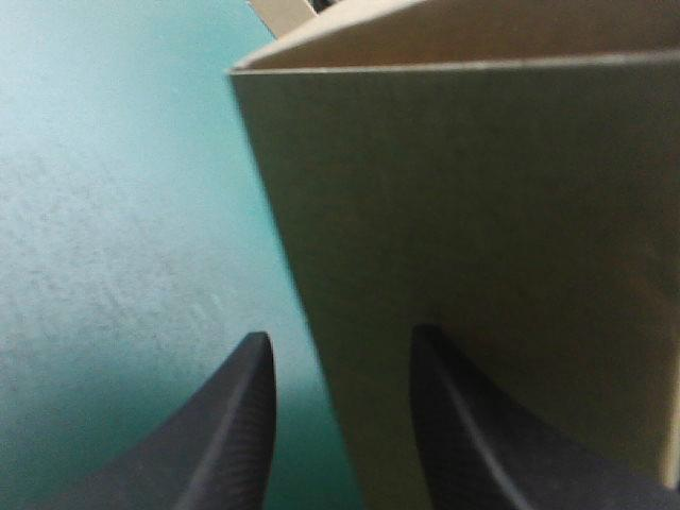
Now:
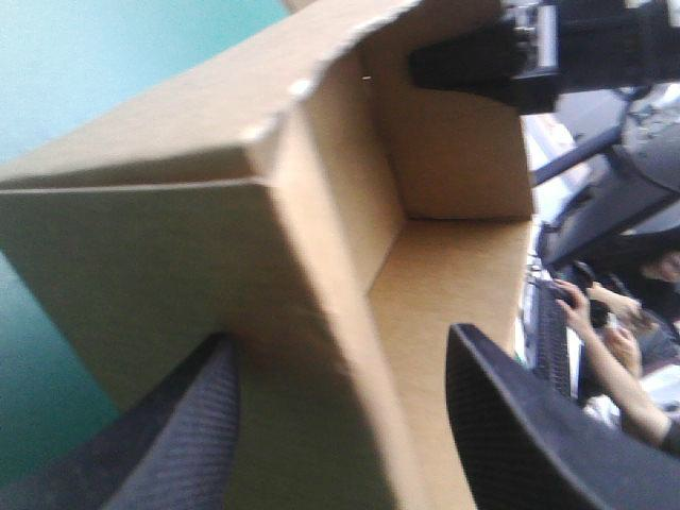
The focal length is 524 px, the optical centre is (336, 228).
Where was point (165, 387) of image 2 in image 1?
on the gripper
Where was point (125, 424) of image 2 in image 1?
on the gripper
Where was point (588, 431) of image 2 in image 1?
on the gripper
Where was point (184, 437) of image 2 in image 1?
on the gripper
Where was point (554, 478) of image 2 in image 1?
on the gripper
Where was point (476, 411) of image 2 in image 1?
on the gripper
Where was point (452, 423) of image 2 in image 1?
on the gripper
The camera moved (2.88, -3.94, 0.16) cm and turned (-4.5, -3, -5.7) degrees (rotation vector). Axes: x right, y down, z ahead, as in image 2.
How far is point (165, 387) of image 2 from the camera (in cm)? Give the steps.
Same point in image 1: it moves with the camera, so can't triangulate
Depth: about 9.1 cm
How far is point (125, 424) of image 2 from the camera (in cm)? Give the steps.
Same point in image 1: it moves with the camera, so can't triangulate
Depth: about 8.0 cm
